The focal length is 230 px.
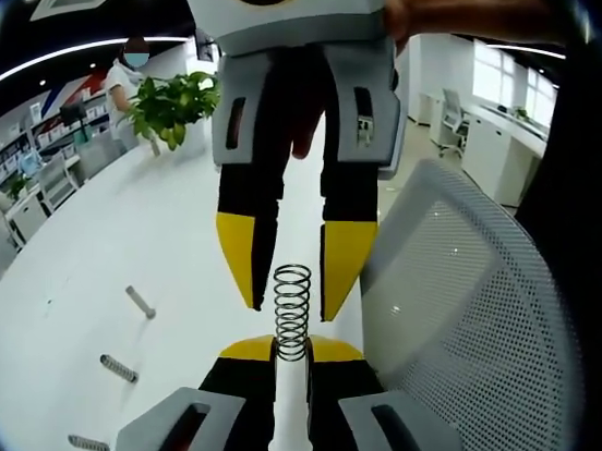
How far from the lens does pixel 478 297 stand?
0.163 meters

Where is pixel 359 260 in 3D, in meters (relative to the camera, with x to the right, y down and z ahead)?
(0.023, 0.014, 0.086)

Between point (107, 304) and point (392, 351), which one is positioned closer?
point (392, 351)

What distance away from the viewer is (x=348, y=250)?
0.087 metres

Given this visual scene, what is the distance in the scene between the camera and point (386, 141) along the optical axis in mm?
81

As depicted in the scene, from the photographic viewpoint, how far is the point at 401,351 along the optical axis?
0.725 feet

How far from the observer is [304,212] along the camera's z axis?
1.349 ft

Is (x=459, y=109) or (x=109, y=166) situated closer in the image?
(x=109, y=166)

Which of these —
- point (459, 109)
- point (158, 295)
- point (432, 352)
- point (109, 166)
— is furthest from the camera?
point (459, 109)

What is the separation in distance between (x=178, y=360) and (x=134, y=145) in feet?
4.768

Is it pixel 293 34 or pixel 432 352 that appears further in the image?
pixel 432 352

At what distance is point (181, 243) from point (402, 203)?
35.1 centimetres

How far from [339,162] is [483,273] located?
0.185 meters

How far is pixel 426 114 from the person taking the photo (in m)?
3.643

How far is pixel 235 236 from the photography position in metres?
0.099

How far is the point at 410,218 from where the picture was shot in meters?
0.254

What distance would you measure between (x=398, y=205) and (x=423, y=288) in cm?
10.4

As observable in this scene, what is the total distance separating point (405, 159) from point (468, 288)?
9.060ft

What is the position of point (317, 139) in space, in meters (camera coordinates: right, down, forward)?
(0.058, -0.289, 0.741)

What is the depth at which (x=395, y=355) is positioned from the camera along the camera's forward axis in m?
0.223

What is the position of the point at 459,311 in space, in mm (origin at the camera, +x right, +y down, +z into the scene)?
(160, 84, 180)

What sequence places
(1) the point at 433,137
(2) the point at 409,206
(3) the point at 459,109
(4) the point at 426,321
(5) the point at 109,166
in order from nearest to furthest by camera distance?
(4) the point at 426,321, (2) the point at 409,206, (5) the point at 109,166, (3) the point at 459,109, (1) the point at 433,137

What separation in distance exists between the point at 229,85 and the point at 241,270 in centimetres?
9.0
